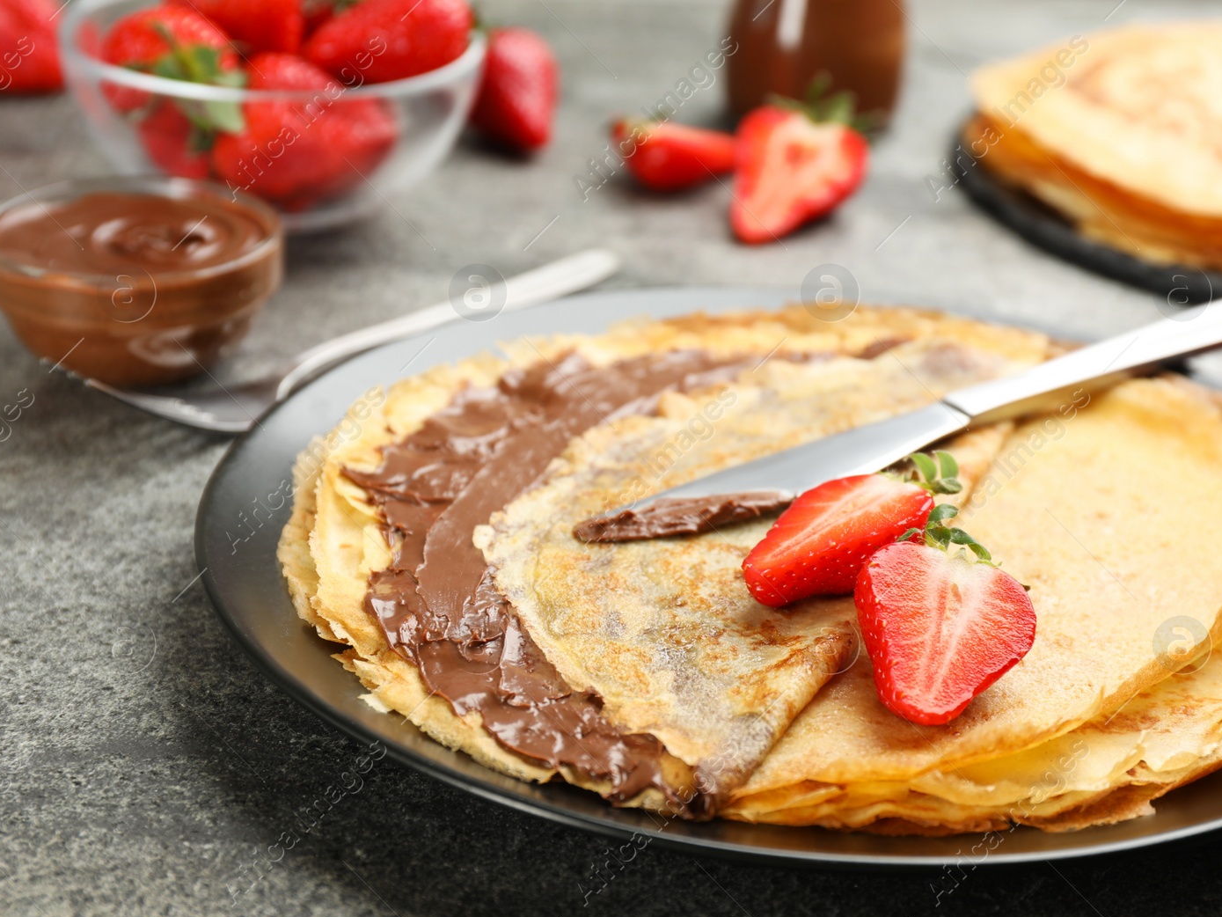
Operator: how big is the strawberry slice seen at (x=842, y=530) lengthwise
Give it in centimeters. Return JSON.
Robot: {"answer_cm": 4.8}
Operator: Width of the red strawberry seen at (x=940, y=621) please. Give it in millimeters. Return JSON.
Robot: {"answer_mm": 40}
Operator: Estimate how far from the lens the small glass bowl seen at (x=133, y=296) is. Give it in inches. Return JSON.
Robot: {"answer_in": 18.3}
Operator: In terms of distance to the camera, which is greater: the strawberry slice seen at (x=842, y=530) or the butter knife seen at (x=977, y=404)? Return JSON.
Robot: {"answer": "butter knife"}
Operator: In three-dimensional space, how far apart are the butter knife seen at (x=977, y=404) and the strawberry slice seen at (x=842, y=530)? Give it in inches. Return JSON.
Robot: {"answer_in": 3.4}
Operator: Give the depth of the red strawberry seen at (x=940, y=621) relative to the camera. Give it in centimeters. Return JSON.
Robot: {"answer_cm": 34.5}
